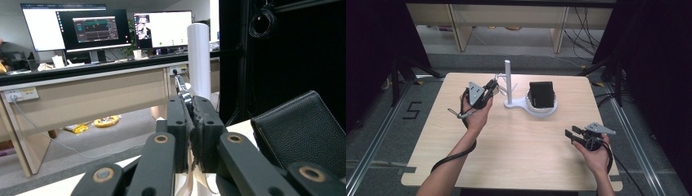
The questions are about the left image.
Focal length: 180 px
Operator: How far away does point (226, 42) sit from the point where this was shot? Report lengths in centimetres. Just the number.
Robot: 158
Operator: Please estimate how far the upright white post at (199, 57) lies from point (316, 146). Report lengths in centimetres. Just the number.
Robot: 20
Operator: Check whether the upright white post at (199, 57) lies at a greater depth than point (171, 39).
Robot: No
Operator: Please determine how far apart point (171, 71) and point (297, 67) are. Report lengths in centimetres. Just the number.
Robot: 101
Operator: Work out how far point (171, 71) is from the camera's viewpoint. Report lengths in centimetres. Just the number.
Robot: 168
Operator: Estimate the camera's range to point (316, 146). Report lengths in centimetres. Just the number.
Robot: 23
